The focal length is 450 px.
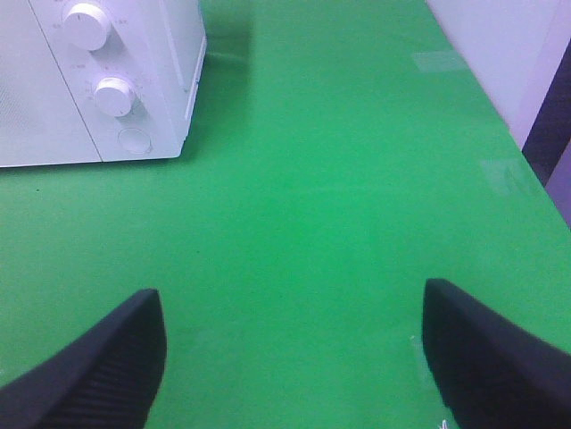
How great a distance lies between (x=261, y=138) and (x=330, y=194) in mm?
127

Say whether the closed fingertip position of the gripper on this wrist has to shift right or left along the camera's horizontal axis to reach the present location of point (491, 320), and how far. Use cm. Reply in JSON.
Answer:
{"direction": "right", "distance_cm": 4.5}

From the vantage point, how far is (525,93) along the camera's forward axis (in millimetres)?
536

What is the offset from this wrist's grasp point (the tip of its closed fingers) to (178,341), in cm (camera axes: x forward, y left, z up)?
(25.9, 9.1, -9.1)

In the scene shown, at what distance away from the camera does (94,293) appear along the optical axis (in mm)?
411

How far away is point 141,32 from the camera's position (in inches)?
16.35

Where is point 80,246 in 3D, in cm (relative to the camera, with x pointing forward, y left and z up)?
(44.8, 20.5, -4.8)

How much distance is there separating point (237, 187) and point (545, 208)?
1.115 feet

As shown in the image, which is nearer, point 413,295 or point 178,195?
point 413,295

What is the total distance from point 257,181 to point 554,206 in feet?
1.074

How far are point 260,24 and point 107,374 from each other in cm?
77.4

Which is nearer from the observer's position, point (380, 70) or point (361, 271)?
point (361, 271)

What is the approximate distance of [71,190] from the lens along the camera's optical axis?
0.501m

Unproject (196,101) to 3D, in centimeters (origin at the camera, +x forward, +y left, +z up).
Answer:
(62.5, 12.5, 13.4)

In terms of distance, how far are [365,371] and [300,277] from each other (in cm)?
10.3

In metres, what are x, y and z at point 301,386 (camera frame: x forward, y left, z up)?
(0.355, -0.012, -0.149)

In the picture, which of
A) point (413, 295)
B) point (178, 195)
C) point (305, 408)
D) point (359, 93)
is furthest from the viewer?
point (359, 93)

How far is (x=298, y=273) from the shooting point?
1.407ft

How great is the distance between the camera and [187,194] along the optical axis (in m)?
0.500

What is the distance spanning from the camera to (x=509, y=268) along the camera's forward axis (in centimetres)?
44.0

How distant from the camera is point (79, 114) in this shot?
47.9cm

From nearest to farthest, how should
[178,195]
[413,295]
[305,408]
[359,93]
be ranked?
[305,408]
[413,295]
[178,195]
[359,93]

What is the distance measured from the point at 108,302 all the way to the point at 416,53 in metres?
0.722

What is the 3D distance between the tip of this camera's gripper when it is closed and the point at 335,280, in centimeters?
31.1

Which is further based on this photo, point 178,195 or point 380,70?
point 380,70

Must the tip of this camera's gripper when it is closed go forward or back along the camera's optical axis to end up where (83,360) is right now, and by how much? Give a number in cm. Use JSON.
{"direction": "back", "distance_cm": 4.1}

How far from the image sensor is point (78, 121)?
1.591ft
